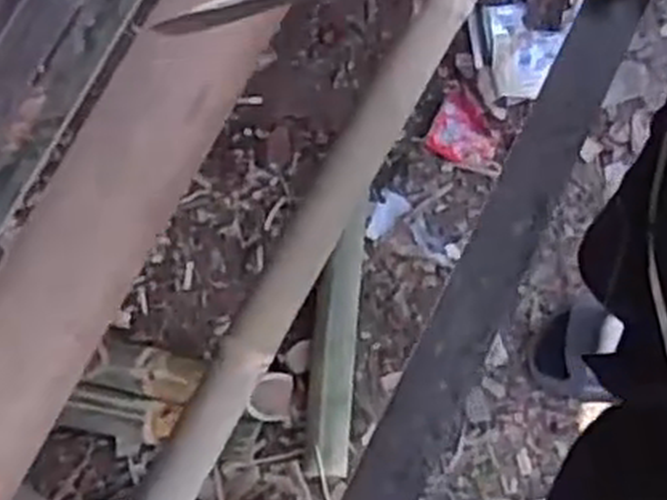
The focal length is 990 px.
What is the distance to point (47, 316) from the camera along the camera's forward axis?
57.5 cm

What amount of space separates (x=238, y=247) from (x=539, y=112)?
40.54 inches

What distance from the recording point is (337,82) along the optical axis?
150.3cm

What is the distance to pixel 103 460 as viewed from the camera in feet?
4.768

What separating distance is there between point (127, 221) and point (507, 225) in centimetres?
23.5

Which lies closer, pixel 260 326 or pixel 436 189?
pixel 260 326

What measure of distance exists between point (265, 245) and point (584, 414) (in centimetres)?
52.0

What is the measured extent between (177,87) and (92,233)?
96mm

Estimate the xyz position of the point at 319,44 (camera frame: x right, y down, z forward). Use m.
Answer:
(-0.020, -0.313, 1.495)

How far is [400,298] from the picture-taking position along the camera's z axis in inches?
56.96

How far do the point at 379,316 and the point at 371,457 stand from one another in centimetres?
99.9

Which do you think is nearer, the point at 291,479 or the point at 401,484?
the point at 401,484

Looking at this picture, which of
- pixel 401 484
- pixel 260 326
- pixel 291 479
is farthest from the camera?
pixel 291 479

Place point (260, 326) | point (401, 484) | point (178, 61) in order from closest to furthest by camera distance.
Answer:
point (401, 484) < point (178, 61) < point (260, 326)

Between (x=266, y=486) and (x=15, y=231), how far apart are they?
0.872 metres

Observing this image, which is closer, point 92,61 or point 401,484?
point 401,484

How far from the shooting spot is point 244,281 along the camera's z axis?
4.824 feet

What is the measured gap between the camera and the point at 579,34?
1.575 feet

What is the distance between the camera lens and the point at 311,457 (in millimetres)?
1417

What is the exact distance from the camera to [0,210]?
583 mm

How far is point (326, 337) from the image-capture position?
56.09 inches

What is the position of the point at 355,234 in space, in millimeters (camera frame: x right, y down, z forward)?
(33, -23, 1461)

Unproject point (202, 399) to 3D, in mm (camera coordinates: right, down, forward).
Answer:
(-147, 170, 1166)
